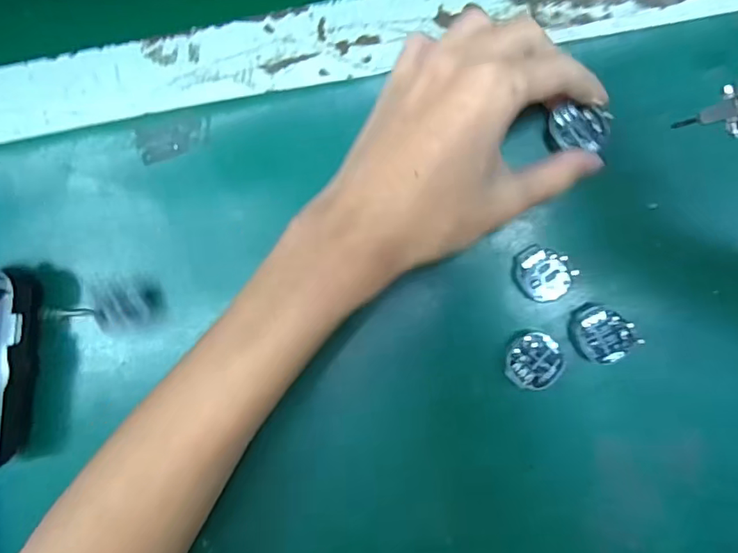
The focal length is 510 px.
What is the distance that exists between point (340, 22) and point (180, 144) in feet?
0.372

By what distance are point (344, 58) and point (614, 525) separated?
275 millimetres

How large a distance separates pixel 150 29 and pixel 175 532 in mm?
589

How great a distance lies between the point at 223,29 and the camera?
0.936 ft

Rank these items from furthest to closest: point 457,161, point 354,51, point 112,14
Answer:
1. point 112,14
2. point 354,51
3. point 457,161

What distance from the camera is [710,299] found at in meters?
0.264

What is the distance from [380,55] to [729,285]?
22.0cm

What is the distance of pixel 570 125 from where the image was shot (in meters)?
0.250

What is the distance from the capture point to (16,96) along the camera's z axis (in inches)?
12.01

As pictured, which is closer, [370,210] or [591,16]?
[370,210]

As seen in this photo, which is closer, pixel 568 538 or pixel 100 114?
pixel 568 538

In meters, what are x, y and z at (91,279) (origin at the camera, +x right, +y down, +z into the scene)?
(-0.159, 0.001, 0.295)

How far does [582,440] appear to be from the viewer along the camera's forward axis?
0.861 ft

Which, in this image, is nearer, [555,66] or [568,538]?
[555,66]

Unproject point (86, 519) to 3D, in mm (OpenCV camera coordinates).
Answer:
(-117, 99, 222)

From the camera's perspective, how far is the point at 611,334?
24.9cm

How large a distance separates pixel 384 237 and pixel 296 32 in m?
0.149

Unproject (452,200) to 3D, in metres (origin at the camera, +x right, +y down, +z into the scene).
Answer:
(0.034, -0.032, 0.208)

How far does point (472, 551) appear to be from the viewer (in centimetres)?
26.6

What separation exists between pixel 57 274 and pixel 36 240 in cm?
2.6

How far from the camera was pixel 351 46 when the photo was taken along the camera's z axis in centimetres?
27.4

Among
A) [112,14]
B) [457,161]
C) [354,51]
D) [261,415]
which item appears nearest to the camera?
[457,161]

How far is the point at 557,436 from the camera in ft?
0.864
